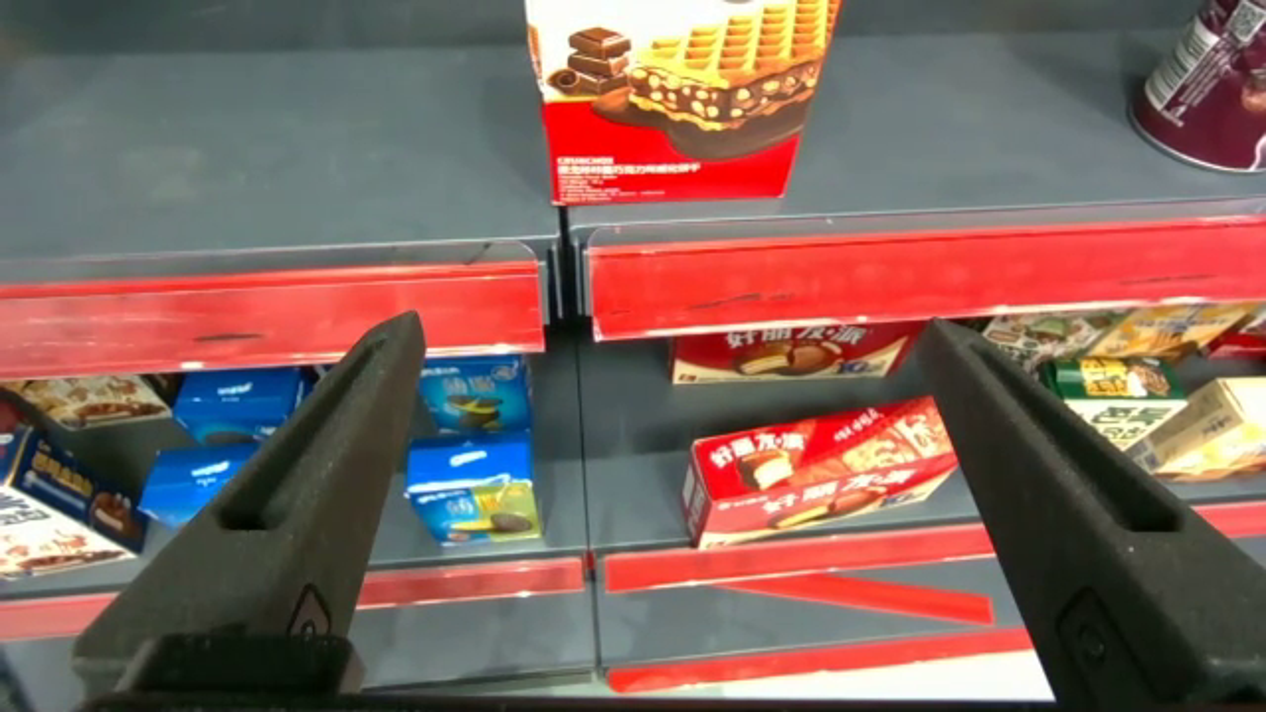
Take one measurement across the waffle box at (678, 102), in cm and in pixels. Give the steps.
Real size ~ 9.3 cm
Edges: (544, 102), (808, 102)
Size in the image = 808 - 544 = 264 px
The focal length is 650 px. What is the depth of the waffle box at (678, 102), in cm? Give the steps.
Distance = focal length * real size / size in the image = 650 * 9.3 / 264 = 22.9 cm
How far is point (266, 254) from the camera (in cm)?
26.4
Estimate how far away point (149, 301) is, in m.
0.246
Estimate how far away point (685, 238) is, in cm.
25.5
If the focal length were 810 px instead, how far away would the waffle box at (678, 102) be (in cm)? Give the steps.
Distance = focal length * real size / size in the image = 810 * 9.3 / 264 = 28.5 cm
